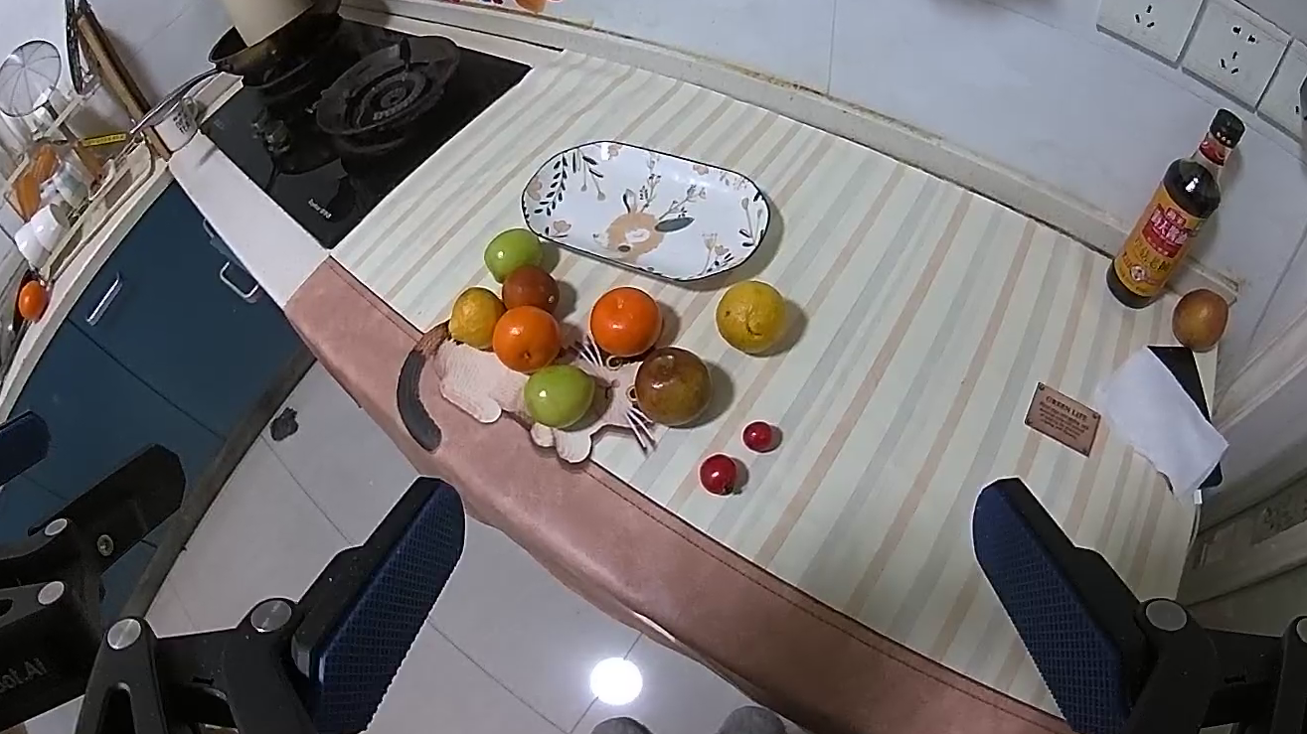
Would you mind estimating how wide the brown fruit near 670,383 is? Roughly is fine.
~0.06 meters
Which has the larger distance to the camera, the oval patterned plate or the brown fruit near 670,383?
the oval patterned plate
